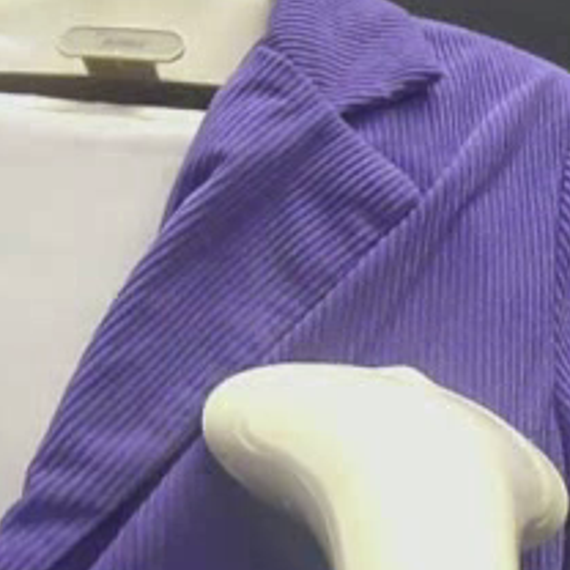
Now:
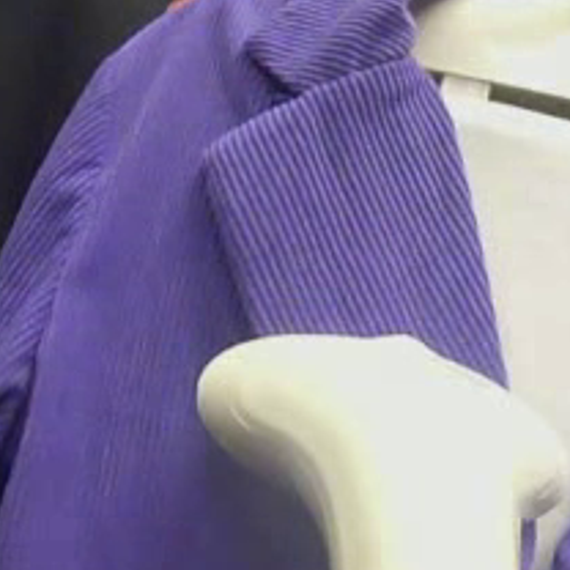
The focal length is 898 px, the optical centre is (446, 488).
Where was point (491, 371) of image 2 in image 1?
out of view
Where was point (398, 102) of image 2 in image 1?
out of view
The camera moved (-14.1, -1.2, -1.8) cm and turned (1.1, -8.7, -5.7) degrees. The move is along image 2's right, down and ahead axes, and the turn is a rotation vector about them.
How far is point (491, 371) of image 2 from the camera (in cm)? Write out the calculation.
In image 1: out of view, so can't triangulate
Estimated depth: about 29.5 cm
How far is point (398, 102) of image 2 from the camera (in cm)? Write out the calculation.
In image 1: out of view, so can't triangulate
Estimated depth: about 29.3 cm
